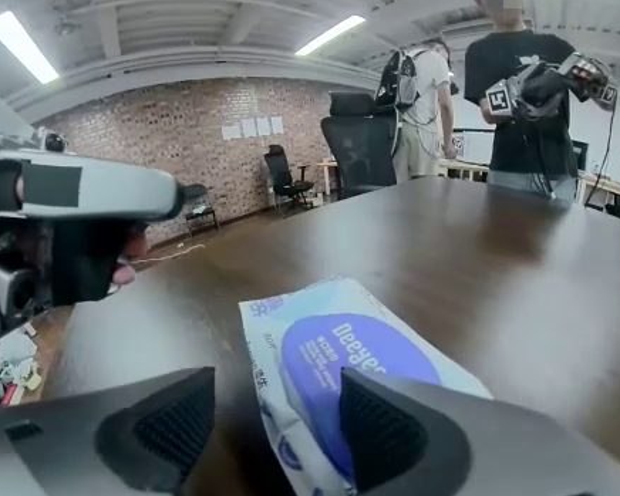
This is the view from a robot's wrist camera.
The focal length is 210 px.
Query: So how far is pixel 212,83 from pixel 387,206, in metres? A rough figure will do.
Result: approximately 3.72 metres
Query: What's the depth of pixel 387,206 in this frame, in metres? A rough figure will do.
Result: approximately 0.48 metres
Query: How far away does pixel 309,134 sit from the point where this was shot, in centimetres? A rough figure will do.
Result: approximately 404 centimetres
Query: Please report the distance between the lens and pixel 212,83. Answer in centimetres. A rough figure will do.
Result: approximately 269 centimetres
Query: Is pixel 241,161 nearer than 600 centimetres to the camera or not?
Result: yes
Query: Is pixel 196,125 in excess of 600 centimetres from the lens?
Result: no
